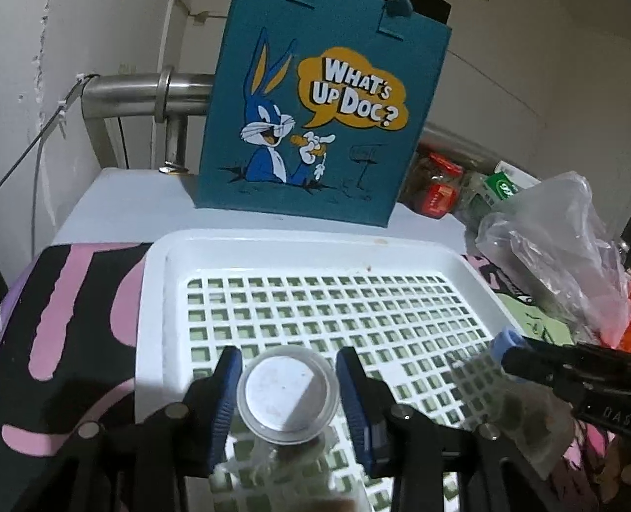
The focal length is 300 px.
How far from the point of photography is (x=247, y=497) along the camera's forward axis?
10.7 centimetres

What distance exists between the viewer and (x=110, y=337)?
16.1 cm

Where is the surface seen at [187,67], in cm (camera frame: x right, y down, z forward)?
(-56.9, -89.9, 111.7)

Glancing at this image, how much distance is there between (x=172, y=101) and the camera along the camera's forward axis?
31.7 centimetres

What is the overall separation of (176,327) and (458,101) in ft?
6.570

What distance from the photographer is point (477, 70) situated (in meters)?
1.451

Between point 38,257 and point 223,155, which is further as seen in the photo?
point 223,155

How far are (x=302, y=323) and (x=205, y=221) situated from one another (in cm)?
16.9

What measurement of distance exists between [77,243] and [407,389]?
29.8cm

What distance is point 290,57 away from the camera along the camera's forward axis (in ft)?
0.889

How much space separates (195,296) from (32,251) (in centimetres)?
26.2

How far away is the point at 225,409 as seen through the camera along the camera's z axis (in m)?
0.084

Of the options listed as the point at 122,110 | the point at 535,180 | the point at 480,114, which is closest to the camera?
the point at 122,110

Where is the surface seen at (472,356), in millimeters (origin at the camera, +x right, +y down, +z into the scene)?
(141, 86, 232)

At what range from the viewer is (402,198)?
53.3 centimetres

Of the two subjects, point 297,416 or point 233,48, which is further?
point 233,48

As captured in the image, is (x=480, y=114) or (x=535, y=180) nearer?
(x=535, y=180)

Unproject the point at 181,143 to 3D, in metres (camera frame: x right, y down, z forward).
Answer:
(-0.186, -0.163, 0.378)

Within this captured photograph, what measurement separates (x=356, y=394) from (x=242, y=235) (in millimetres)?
174

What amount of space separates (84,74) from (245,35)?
0.720 ft

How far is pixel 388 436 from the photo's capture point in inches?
2.78

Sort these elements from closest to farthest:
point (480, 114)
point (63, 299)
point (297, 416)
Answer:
point (297, 416) → point (63, 299) → point (480, 114)

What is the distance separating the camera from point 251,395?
0.118 metres
